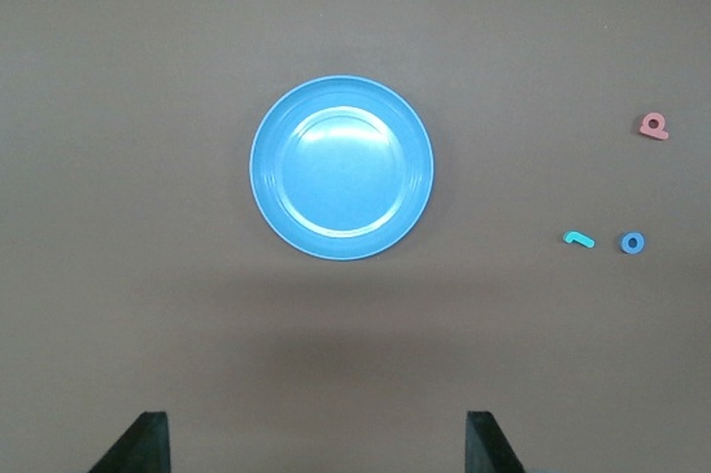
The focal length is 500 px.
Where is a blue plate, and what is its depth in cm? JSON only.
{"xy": [341, 154], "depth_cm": 55.8}
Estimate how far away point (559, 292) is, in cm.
57.7
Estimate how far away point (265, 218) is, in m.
0.549
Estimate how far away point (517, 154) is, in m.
0.558
